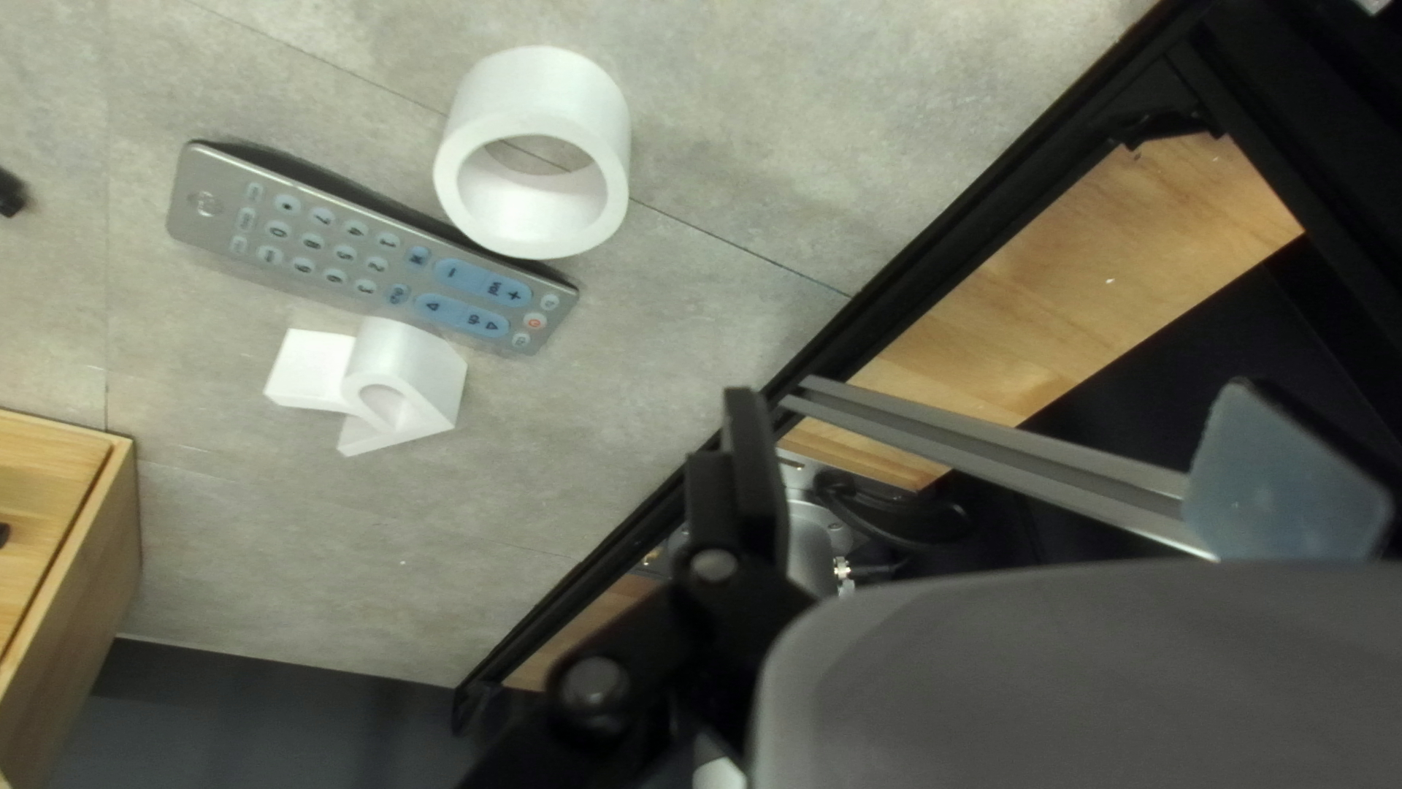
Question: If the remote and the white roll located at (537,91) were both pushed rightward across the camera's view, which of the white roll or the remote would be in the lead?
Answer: The white roll.

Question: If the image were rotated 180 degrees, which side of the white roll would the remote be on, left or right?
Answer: Right.

